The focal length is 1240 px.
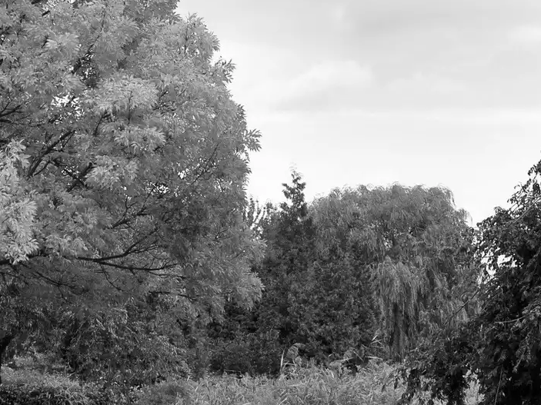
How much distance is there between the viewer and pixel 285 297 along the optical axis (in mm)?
36681

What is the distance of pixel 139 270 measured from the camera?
651 inches

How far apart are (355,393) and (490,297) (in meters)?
6.88

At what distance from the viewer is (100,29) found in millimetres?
14930

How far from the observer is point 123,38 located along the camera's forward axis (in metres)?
15.1

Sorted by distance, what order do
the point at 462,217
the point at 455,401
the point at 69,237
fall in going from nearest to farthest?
the point at 69,237 < the point at 455,401 < the point at 462,217

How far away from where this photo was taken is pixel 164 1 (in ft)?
57.9

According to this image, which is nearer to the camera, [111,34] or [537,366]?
[111,34]

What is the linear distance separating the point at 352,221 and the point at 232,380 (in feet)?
62.8

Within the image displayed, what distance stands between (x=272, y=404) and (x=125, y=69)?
12.5 m

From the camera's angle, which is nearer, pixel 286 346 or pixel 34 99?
pixel 34 99

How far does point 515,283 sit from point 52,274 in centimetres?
732

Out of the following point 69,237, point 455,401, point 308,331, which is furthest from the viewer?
point 308,331

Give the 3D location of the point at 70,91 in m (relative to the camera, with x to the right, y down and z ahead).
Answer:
(-2.39, -1.33, 14.59)

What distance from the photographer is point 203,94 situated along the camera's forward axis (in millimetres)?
15017

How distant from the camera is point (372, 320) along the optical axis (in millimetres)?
40908

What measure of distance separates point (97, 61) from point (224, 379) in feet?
51.1

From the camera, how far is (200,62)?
52.8 ft

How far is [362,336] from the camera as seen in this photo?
3774cm

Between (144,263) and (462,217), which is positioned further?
(462,217)

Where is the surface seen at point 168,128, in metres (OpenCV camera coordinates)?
(-1.20, -0.87, 14.61)

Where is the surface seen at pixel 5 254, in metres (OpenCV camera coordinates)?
(-2.94, 0.59, 13.58)

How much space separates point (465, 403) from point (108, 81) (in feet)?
33.3
